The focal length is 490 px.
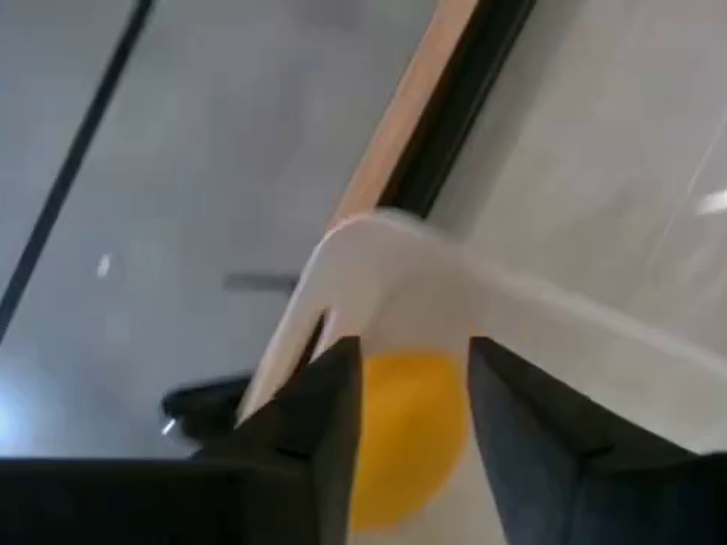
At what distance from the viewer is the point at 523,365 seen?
3.46 inches

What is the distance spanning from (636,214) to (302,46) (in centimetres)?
122.6

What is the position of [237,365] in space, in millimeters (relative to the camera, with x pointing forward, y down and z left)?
(1235, 234, 316)

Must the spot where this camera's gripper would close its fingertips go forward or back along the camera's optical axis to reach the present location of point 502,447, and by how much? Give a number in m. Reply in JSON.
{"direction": "back", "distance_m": 0.026}

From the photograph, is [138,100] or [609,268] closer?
[609,268]

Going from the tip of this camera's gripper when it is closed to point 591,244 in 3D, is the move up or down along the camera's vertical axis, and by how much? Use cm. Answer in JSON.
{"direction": "up", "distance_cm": 3.2}

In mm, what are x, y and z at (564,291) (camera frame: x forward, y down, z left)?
(205, 8, -85)

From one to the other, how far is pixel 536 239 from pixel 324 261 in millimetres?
100

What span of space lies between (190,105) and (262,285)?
558mm

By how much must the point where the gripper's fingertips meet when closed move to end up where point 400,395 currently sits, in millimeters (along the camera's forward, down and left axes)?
(63, 23, 0)

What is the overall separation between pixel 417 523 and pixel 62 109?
1738 mm

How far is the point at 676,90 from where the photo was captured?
19.9 centimetres

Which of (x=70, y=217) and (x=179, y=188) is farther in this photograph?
(x=70, y=217)

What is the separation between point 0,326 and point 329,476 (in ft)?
6.083

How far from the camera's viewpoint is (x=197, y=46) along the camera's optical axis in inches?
54.13

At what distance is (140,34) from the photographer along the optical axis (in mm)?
1455

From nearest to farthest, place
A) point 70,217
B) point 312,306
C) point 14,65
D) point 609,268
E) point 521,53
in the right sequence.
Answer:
point 312,306 < point 609,268 < point 521,53 < point 70,217 < point 14,65

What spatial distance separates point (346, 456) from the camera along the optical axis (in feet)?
0.262

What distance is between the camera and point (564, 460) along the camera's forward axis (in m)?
0.062

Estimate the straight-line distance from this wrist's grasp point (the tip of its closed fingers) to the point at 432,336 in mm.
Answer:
79

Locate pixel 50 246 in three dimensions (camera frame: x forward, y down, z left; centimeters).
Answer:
(149.4, -7.9, 94.3)

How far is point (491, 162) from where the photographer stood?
22.1cm

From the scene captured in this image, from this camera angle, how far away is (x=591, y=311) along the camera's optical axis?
201mm

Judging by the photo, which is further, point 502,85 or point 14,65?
point 14,65

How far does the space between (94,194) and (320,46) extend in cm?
78.9

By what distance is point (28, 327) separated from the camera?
1.494 m

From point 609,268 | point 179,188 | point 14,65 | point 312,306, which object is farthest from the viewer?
point 14,65
